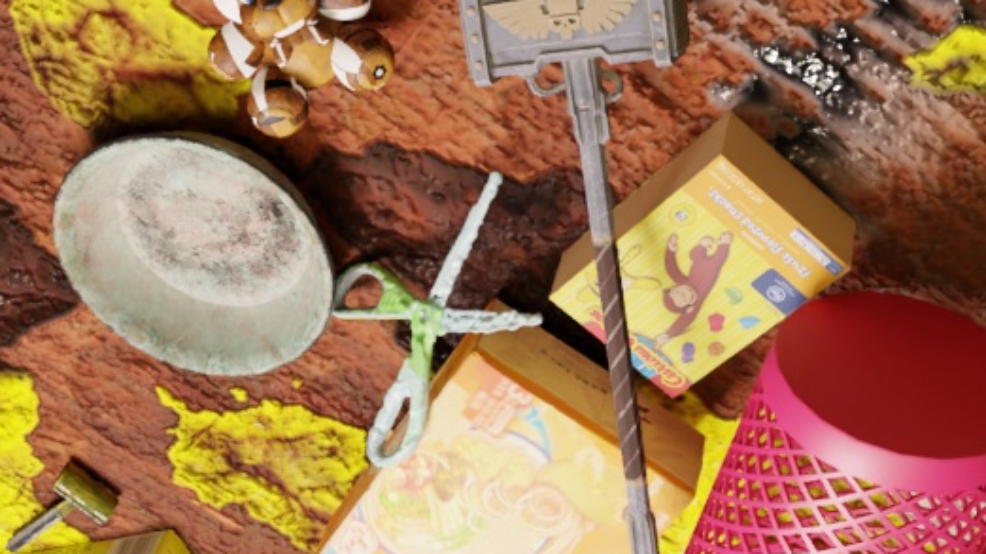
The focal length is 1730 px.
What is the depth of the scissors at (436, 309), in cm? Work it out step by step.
Edges: (496, 172), (377, 467)
True span across the view ≈ 16.5 cm
Apparent span = sqrt((496 - 377)^2 + (467 - 172)^2) = 318 px
Distance = focal length * true span / apparent span = 1730 * 16.5 / 318 = 89.8 cm
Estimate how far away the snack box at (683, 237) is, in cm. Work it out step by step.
Edges: (598, 341), (799, 170)
True span across the view ≈ 13.4 cm
Apparent span = sqrt((799 - 598)^2 + (341 - 170)^2) = 264 px
Distance = focal length * true span / apparent span = 1730 * 13.4 / 264 = 87.8 cm
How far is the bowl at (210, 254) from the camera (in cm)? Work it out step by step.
Edges: (55, 252), (326, 252)
True span across the view ≈ 14.7 cm
Apparent span = 326 - 55 = 271 px
Distance = focal length * true span / apparent span = 1730 * 14.7 / 271 = 93.8 cm
